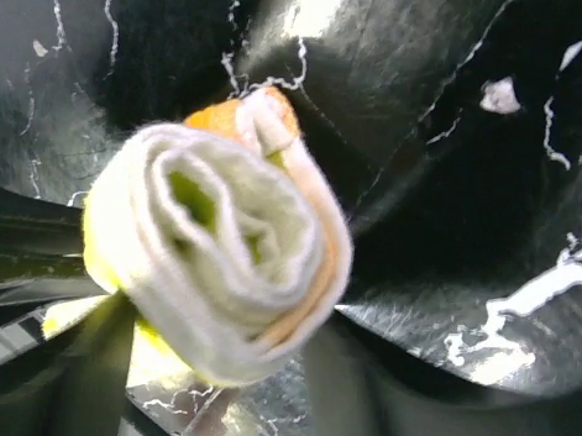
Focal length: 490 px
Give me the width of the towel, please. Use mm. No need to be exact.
55
